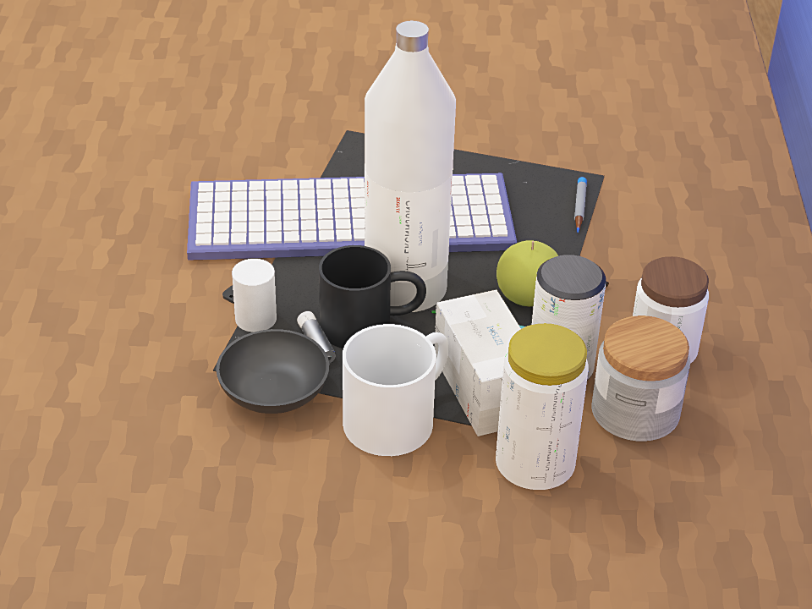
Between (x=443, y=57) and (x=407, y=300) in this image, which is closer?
(x=407, y=300)

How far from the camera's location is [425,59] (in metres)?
1.419

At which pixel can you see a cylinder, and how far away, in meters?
(254, 294), 1.516 meters

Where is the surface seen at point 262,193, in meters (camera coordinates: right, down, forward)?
(-0.161, -0.125, 1.703)

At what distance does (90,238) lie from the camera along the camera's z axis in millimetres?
1665

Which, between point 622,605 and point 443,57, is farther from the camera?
point 443,57

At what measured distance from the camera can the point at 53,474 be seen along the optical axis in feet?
4.579

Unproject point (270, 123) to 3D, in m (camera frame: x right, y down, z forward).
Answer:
(-0.166, -0.221, 1.844)

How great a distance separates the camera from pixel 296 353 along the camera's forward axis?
4.937ft

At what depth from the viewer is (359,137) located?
1821 mm

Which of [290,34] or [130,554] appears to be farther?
[290,34]

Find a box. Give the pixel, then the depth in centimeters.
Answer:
(476,353), 142.4 centimeters

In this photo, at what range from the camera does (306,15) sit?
2.043 meters

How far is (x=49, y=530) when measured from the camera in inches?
52.94

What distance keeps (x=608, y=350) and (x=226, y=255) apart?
45.6 centimetres

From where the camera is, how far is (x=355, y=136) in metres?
1.823

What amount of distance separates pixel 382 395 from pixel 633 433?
248mm

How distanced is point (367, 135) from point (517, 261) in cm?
21.0

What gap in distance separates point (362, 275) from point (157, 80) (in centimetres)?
51.2
